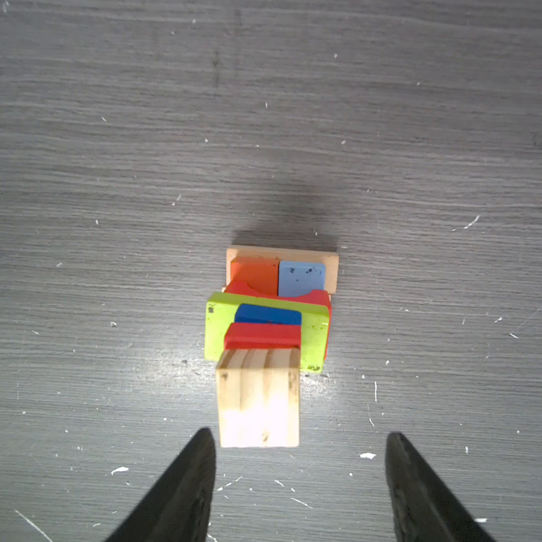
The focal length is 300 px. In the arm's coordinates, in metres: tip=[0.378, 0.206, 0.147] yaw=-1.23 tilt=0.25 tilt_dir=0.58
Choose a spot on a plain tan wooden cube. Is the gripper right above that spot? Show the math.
Plain tan wooden cube: at (258, 375)
Where the gripper would land: (304, 403)
Error right in the image ≈ -0.018 m
Error up in the image ≈ 0.010 m
Image right, in the arm's axes = (cos(yaw), sin(yaw)) = (cos(-1.23), sin(-1.23)) = (0.334, -0.942)
Image up, in the arm's axes = (-sin(yaw), cos(yaw)) = (0.942, 0.334)
Move = error right · image right + error up · image up = -0.018 · (0.334, -0.942) + 0.010 · (0.942, 0.334) = (0.003, 0.020) m
New position = tip + move = (0.378, 0.206) + (0.003, 0.020) = (0.381, 0.226) m
Length of the move = √(0.003² + 0.020²) = 0.02022 m
Lined up (within 0.02 m)? 0.02022 ≥ 0.02, so no
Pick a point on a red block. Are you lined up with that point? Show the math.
Red block: at (245, 335)
Where the gripper would land: (304, 403)
Error right in the image ≈ -0.025 m
Error up in the image ≈ 0.019 m
Image right, in the arm's axes = (cos(yaw), sin(yaw)) = (cos(-1.23), sin(-1.23)) = (0.334, -0.942)
Image up, in the arm's axes = (-sin(yaw), cos(yaw)) = (0.942, 0.334)
Move = error right · image right + error up · image up = -0.025 · (0.334, -0.942) + 0.019 · (0.942, 0.334) = (0.010, 0.030) m
New position = tip + move = (0.378, 0.206) + (0.010, 0.030) = (0.388, 0.236) m
Length of the move = √(0.010² + 0.030²) = 0.032 m
Lined up (within 0.02 m)? 0.032 ≥ 0.02, so no
